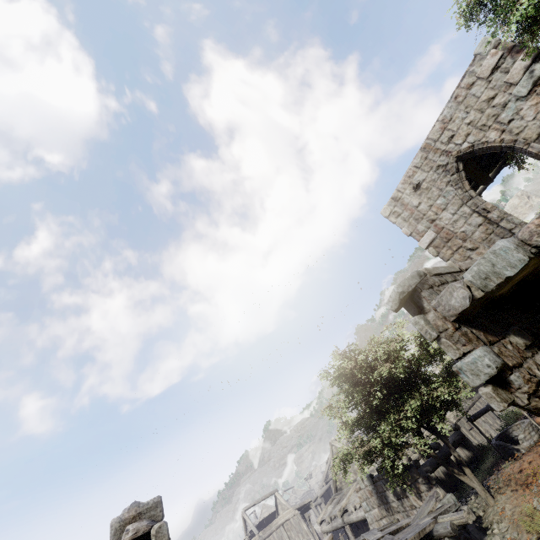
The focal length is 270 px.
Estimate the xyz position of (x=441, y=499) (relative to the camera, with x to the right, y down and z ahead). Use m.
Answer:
(6.48, 8.64, 10.19)

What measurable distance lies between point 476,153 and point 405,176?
2308 mm

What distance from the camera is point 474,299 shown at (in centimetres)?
427

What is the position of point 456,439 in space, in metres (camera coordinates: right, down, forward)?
(11.83, 10.76, 17.17)

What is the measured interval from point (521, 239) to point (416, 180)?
280 inches

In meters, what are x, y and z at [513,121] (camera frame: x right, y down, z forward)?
(6.97, -4.24, 7.73)

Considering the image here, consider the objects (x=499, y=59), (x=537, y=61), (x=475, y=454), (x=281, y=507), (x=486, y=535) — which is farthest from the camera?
(x=281, y=507)

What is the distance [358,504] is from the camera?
1731cm

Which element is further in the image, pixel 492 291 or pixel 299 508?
pixel 299 508

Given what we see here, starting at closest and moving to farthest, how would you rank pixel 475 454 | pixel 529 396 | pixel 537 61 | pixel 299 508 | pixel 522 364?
pixel 529 396 → pixel 522 364 → pixel 537 61 → pixel 475 454 → pixel 299 508

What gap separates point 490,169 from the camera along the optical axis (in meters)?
11.7

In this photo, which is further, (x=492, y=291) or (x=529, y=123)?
(x=529, y=123)

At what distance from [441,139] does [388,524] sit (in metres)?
14.3

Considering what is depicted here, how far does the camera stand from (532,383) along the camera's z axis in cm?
377

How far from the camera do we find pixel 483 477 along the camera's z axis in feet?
42.9

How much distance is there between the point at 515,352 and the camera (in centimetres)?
429

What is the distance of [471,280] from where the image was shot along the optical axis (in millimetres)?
4316

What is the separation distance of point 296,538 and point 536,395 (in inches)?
1524

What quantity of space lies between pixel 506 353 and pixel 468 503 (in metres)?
12.0

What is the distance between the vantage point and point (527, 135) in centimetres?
752

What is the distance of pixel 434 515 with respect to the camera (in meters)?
8.31

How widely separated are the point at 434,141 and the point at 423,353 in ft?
28.7

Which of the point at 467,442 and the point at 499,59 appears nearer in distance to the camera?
the point at 499,59
